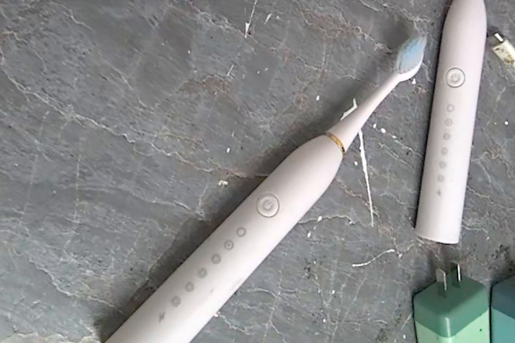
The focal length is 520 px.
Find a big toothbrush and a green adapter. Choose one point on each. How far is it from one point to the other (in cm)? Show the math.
Big toothbrush: at (465, 28), depth ≈ 30.4 cm
Green adapter: at (450, 306), depth ≈ 30.4 cm
Difference across the image ≈ 15.2 cm
Depth difference = 30.4 - 30.4 = 0.0 cm
Straight-line distance = √(difference across the image² + depth difference²) = √(15.2² + 0.0²) = 15.2 cm
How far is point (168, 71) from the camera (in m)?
0.227
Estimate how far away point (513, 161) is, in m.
0.362
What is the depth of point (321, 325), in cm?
28.3
